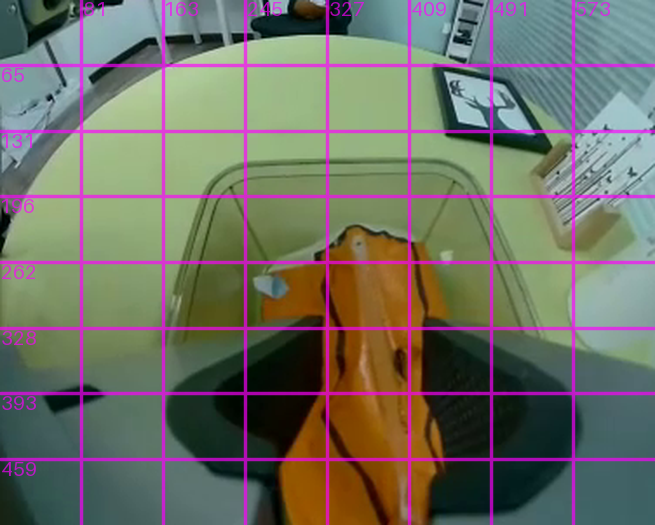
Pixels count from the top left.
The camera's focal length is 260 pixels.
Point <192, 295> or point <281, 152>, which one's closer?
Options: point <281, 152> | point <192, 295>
point <192, 295>
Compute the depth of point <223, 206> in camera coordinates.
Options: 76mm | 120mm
120mm
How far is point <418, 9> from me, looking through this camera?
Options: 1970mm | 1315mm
1315mm
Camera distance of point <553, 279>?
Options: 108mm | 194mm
194mm
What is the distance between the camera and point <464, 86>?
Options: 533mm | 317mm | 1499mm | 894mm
317mm
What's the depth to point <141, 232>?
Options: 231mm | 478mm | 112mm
231mm
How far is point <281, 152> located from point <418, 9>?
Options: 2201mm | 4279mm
2201mm
